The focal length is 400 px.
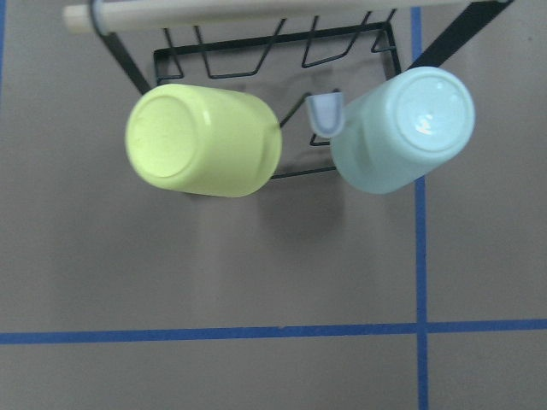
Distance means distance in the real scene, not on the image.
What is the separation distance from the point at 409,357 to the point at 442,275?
0.276 ft

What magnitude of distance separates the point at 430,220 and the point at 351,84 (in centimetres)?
15.2

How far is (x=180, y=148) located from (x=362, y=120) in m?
0.11

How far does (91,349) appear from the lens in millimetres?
362

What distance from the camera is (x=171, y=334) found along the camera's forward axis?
0.37 metres

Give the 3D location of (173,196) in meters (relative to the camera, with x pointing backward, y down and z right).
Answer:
(-0.373, -0.009, -0.094)

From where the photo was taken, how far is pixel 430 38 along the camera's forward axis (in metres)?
0.39

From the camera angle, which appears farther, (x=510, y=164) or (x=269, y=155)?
(x=510, y=164)

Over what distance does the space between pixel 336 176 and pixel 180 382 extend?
24.1cm

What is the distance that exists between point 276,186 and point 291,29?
155 mm

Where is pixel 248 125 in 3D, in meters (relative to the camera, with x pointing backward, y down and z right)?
(-0.244, -0.050, -0.015)

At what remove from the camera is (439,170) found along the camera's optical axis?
387mm

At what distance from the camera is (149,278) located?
1.208ft

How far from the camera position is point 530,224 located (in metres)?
0.39

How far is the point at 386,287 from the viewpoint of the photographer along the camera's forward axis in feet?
1.24

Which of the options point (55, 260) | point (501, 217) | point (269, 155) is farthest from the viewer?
point (501, 217)

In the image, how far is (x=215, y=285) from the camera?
0.37m

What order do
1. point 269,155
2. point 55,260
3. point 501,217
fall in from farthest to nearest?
point 501,217 > point 55,260 > point 269,155

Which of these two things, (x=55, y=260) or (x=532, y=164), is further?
(x=532, y=164)

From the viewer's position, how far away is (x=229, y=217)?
37.5 centimetres

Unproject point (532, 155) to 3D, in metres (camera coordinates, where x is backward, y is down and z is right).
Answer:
(-0.393, -0.051, 0.258)

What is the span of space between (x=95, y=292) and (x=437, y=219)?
0.33 meters
